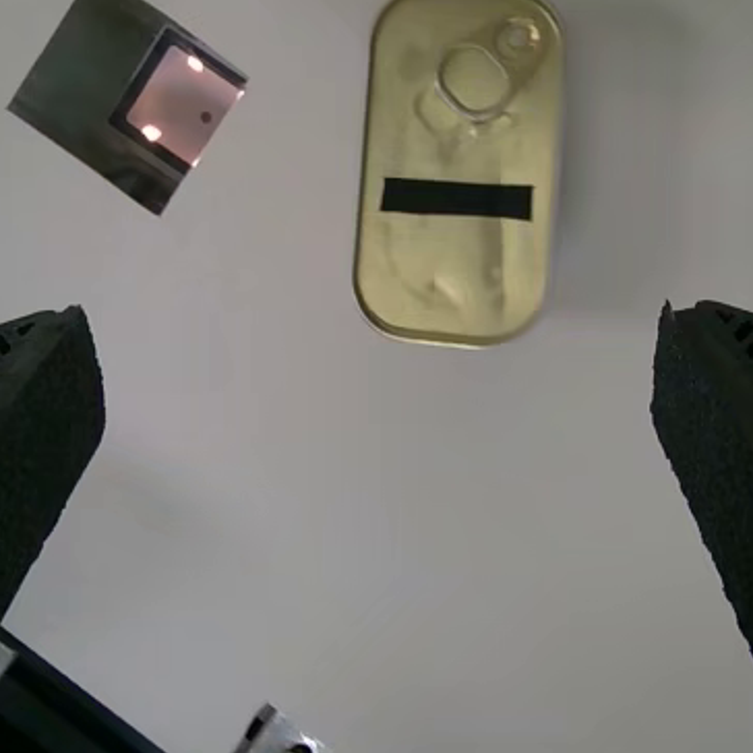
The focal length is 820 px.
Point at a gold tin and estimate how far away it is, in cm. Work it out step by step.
Location: (464, 110)
Edge pixels: (365, 158), (556, 173)
Apparent size = √((556 − 365)² + (173 − 158)²) = 192 px
True size ≈ 5.3 cm
Depth = focal length × true size ÷ apparent size = 820 × 5.3 ÷ 192 = 22.6 cm
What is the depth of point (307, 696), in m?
0.287
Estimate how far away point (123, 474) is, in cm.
29.2
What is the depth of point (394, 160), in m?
0.225
